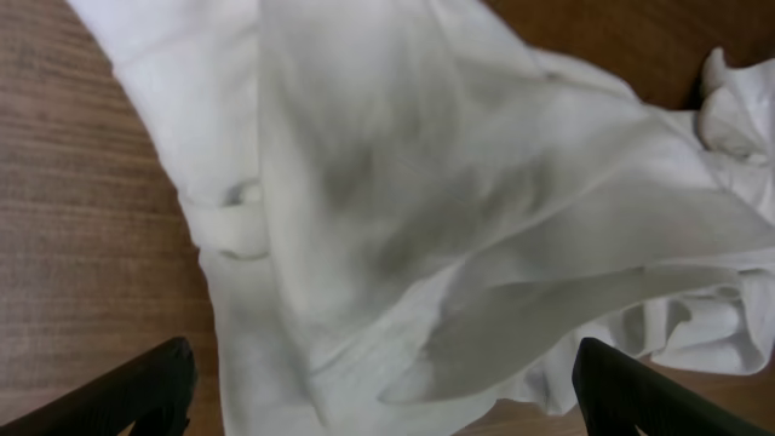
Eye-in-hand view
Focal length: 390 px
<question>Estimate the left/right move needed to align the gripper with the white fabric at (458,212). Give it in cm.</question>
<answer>2.3 cm to the right.</answer>
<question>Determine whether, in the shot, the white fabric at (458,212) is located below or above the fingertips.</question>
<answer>Above.</answer>
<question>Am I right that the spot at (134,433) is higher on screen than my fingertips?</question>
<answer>No.</answer>
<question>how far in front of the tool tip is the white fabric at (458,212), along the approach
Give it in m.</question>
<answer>0.045 m.</answer>
